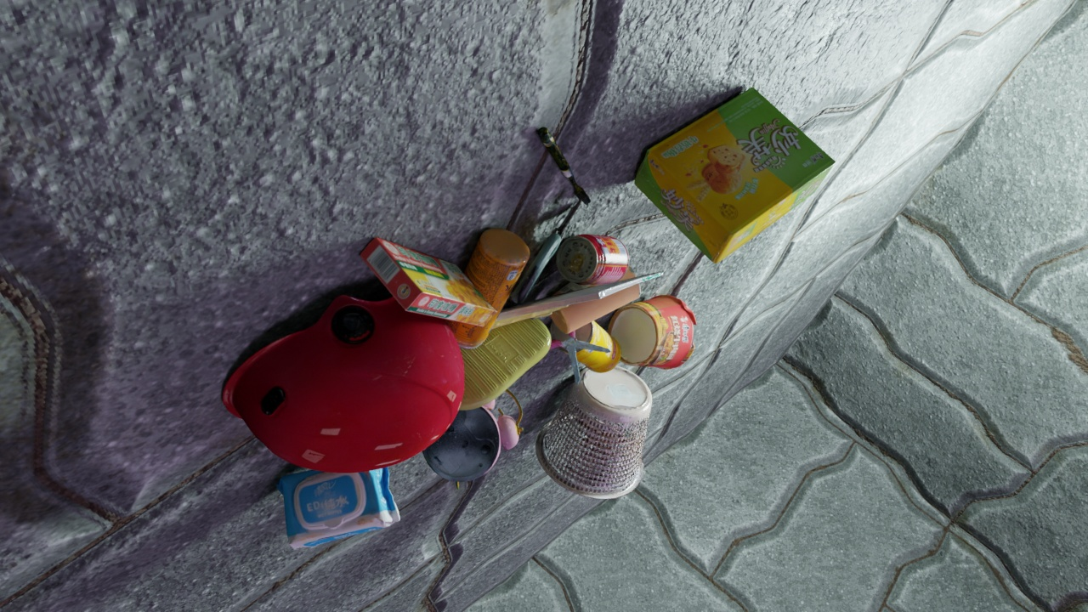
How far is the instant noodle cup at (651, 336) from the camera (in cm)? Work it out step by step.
Edge pixels: (607, 328), (694, 328)
Physical size ~ 15.6 cm
Size in the image = 694 - 607 = 87 px
Focal length ~ 780 px
Depth = focal length * physical size / size in the image = 780 * 15.6 / 87 = 139.9 cm
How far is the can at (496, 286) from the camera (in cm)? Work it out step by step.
Edge pixels: (515, 233), (459, 345)
Physical size ~ 14.2 cm
Size in the image = sqrt((515 - 459)**2 + (345 - 233)**2) = 125 px
Depth = focal length * physical size / size in the image = 780 * 14.2 / 125 = 88.6 cm
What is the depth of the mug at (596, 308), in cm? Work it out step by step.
Edge pixels: (554, 325), (640, 293)
Physical size ~ 13.2 cm
Size in the image = sqrt((640 - 554)**2 + (325 - 293)**2) = 92 px
Depth = focal length * physical size / size in the image = 780 * 13.2 / 92 = 111.9 cm
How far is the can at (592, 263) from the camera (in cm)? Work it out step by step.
Edge pixels: (555, 259), (629, 259)
Physical size ~ 9.7 cm
Size in the image = 629 - 555 = 74 px
Depth = focal length * physical size / size in the image = 780 * 9.7 / 74 = 102.2 cm
